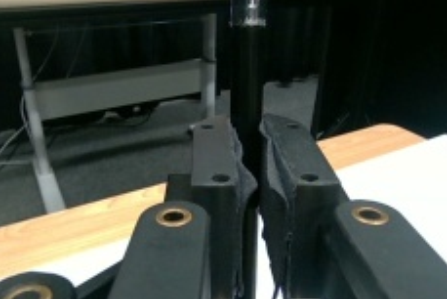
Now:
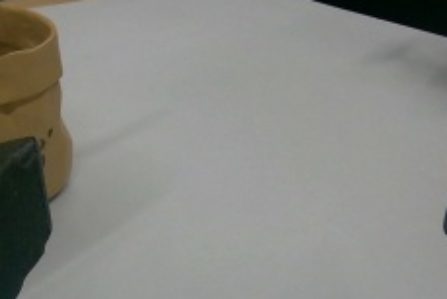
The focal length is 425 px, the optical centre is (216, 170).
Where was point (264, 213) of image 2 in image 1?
out of view
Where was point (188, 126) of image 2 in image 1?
out of view
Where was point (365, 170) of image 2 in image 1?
out of view
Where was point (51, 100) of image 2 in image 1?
out of view
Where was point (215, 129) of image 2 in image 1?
out of view
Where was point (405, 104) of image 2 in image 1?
out of view
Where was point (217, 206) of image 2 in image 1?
out of view
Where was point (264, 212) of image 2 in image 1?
out of view
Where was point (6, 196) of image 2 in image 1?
on the gripper
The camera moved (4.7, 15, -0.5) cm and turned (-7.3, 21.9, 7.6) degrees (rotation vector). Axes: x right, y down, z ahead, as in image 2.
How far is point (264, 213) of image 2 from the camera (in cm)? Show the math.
Match in image 1: out of view, so can't triangulate
Depth: about 21.7 cm
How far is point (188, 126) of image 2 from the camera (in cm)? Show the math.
Match in image 1: out of view, so can't triangulate
Depth: about 28.0 cm
